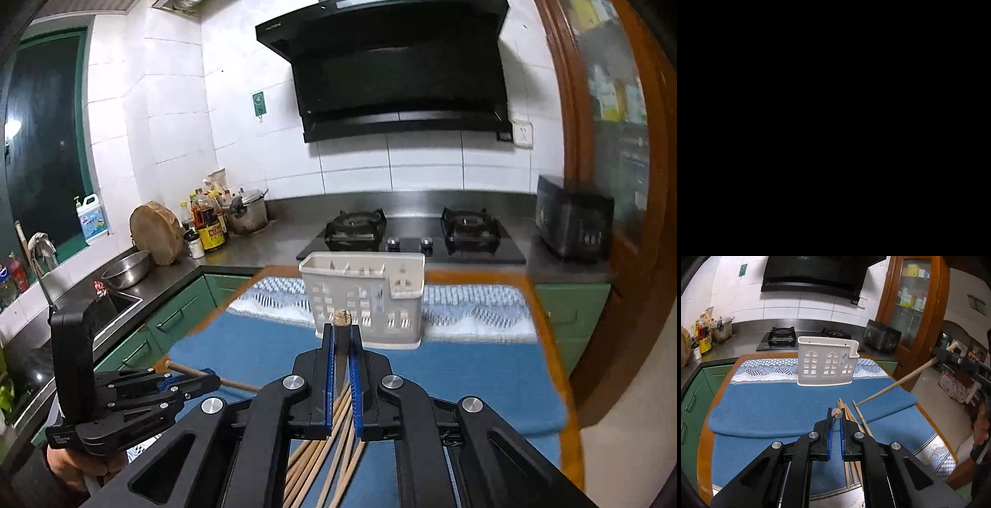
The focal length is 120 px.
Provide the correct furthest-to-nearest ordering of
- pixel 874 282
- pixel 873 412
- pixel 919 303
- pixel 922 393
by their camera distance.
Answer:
pixel 922 393 > pixel 874 282 > pixel 919 303 > pixel 873 412

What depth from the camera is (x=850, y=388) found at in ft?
1.333

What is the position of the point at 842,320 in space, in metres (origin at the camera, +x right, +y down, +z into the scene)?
(0.056, -0.623, 1.106)

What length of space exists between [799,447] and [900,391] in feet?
1.562

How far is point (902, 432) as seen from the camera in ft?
0.965

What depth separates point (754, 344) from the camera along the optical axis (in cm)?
73.3

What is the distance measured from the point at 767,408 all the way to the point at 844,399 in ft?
0.726

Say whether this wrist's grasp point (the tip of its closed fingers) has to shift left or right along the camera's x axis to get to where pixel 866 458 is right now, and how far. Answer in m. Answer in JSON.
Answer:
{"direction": "right", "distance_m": 0.017}

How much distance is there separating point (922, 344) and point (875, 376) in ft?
2.151

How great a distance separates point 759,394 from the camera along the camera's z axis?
0.298 m

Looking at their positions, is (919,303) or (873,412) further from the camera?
(919,303)

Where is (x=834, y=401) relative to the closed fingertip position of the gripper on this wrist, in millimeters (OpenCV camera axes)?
(-7, 24, 215)

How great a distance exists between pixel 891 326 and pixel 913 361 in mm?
471

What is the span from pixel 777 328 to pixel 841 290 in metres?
0.646

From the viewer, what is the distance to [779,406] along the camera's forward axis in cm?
28.5

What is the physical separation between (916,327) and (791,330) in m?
1.053

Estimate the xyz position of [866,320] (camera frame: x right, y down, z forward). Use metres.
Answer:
(0.328, -0.679, 1.188)

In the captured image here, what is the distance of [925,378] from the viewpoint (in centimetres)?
292.2

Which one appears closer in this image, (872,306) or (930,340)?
(930,340)

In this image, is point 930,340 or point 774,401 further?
point 930,340

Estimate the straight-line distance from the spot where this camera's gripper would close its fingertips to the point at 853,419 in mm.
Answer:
183

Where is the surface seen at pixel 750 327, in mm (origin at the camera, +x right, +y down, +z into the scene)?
(-783, -487, 785)

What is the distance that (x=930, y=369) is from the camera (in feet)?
12.274

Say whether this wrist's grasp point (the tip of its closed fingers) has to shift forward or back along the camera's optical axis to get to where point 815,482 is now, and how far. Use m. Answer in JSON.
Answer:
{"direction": "forward", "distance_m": 0.032}

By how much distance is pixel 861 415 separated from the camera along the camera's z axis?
307mm

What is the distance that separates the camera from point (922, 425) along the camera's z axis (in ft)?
1.056

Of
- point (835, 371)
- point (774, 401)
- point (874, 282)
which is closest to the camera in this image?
point (774, 401)
